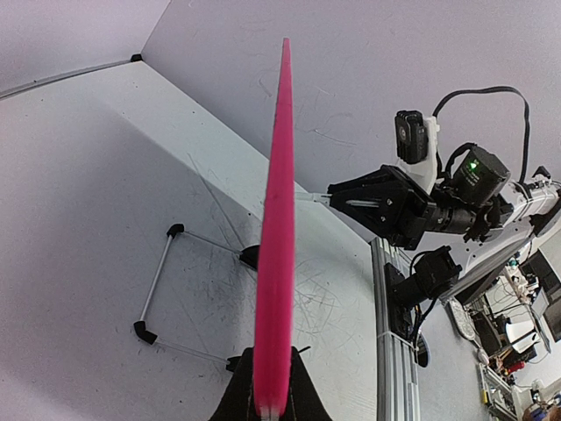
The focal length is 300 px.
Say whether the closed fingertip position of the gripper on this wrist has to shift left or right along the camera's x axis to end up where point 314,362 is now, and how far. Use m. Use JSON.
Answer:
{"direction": "right", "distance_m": 0.054}

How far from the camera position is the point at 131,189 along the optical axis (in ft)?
1.156

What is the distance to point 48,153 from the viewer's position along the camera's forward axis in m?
0.292

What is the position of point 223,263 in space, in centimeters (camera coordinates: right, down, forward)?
(-6.5, 7.5, 37.7)

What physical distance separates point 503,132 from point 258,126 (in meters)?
0.577

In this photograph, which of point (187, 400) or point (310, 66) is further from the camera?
point (310, 66)

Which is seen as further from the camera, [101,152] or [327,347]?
[327,347]

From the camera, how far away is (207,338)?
292 mm

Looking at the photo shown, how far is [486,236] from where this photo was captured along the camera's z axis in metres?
0.344

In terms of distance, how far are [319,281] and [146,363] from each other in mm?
319

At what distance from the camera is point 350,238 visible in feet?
2.181

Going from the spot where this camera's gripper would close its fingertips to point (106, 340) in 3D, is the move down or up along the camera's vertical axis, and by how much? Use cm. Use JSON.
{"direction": "down", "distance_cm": 7.0}

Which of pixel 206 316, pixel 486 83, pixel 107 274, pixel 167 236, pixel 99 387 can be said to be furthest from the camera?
pixel 486 83

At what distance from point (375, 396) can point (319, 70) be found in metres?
0.608

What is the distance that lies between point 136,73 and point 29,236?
1.441 feet

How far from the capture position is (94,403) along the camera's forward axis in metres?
0.176

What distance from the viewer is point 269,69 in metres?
0.587

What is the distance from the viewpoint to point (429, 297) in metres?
0.504

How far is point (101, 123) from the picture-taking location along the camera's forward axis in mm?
386

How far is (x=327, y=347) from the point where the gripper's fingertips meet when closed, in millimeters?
345

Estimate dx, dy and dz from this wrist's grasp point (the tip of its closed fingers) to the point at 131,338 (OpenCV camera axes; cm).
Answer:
(-13.3, 7.3, 14.5)

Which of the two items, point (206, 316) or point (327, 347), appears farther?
point (327, 347)

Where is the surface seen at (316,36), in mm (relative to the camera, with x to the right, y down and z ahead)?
(89, -343, 537)

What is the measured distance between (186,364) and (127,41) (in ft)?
2.058

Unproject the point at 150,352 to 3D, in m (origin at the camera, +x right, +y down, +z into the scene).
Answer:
(-0.116, 0.138, 0.242)

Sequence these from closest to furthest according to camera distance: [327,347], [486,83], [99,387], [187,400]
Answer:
1. [99,387]
2. [187,400]
3. [327,347]
4. [486,83]

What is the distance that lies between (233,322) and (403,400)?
329 mm
